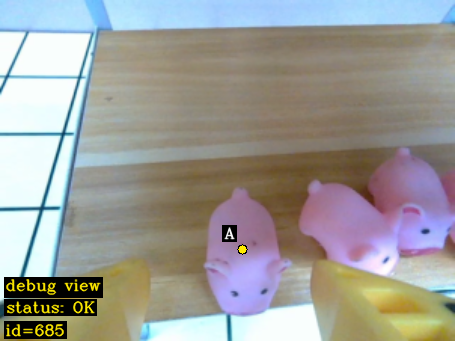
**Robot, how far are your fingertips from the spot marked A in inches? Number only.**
0.6

